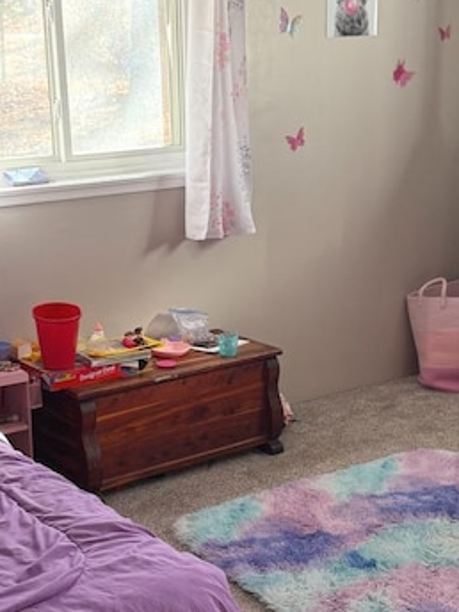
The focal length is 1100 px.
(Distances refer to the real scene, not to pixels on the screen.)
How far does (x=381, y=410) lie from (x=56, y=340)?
5.70 ft

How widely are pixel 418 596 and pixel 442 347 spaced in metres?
2.23

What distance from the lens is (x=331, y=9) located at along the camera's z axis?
16.7 ft

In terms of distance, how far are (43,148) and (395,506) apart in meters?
1.97

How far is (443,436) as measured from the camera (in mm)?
4785

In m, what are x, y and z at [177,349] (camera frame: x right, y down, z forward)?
(-0.21, 0.18, 4.41)

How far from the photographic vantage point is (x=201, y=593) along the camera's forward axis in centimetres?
235

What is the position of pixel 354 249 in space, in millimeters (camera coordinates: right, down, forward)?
(609, -269, 5402)

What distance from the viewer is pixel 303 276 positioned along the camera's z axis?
5.24m

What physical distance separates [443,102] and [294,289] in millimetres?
1266

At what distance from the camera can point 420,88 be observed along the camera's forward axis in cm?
549

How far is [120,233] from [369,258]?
143 centimetres

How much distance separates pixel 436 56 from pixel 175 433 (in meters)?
2.44

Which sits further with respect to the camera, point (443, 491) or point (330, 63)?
point (330, 63)

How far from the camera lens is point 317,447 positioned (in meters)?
4.66

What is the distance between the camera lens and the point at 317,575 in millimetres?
3491

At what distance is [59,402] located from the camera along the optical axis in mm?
4112

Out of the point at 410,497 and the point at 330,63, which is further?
the point at 330,63

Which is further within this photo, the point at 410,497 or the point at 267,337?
the point at 267,337

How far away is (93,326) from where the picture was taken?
15.1 ft

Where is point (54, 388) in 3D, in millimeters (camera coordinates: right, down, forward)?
(-645, 306, 4040)
